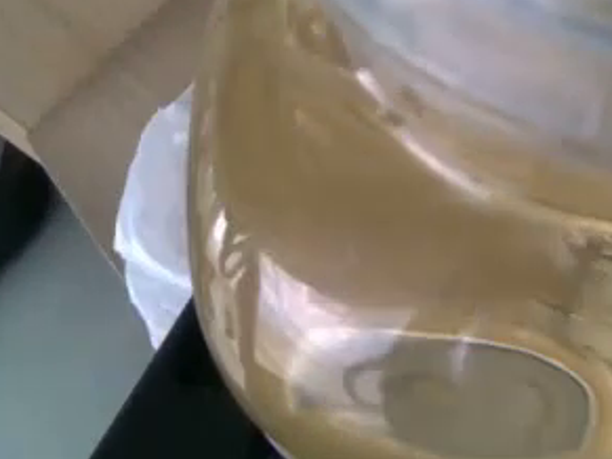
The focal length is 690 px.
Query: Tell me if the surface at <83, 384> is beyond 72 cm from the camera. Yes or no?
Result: Yes.
